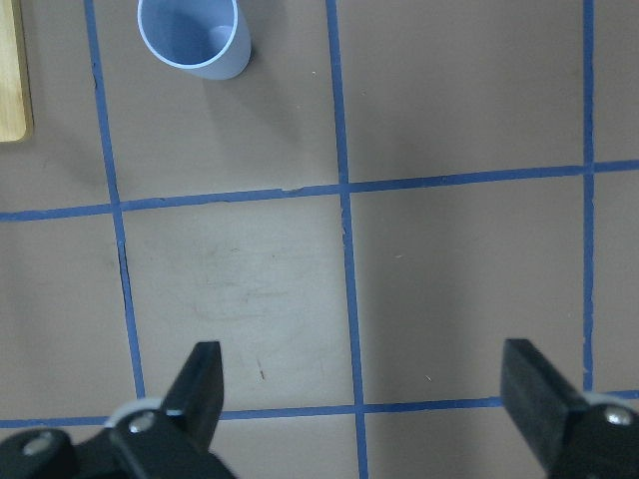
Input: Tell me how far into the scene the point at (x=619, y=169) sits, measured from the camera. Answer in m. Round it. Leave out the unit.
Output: 0.45
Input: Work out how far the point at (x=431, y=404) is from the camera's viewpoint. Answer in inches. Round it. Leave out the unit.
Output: 20
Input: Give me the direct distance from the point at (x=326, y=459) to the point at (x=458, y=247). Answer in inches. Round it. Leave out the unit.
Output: 11
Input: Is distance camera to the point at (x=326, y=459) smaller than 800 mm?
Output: yes
